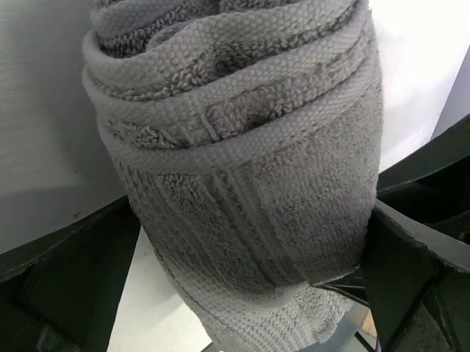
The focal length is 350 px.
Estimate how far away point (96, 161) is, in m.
0.136
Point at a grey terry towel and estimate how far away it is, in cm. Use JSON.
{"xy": [234, 76], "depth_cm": 7.5}
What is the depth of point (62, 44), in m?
0.109
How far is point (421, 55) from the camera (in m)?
0.388
